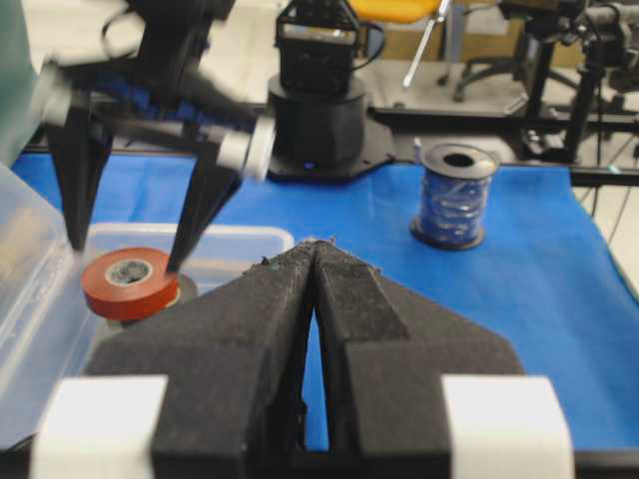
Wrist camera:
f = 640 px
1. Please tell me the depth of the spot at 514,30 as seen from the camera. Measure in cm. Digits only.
291.2
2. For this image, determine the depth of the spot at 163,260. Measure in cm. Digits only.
42.4
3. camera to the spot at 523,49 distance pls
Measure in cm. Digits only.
276.8
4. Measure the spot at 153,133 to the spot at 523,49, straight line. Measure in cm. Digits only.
274.2
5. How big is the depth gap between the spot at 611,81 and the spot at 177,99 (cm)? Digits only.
45.8
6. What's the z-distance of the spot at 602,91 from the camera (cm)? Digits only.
80.1
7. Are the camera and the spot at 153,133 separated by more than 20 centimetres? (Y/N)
Y
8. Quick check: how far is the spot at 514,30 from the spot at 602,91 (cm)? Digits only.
231.7
